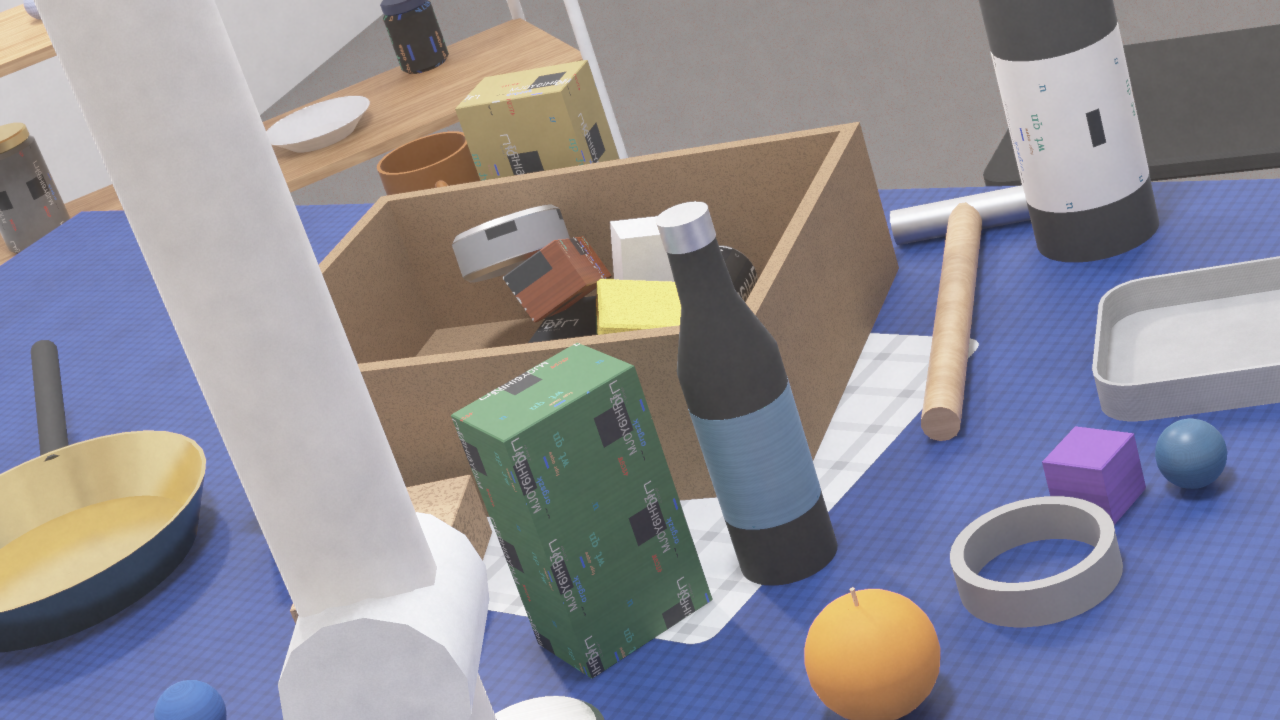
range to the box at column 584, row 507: 1.21 m
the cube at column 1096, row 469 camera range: 1.21 m
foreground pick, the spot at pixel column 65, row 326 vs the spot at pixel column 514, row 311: The spot at pixel column 514, row 311
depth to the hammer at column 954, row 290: 1.48 m
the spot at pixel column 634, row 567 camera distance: 1.24 m
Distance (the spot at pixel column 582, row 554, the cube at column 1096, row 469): 0.29 m
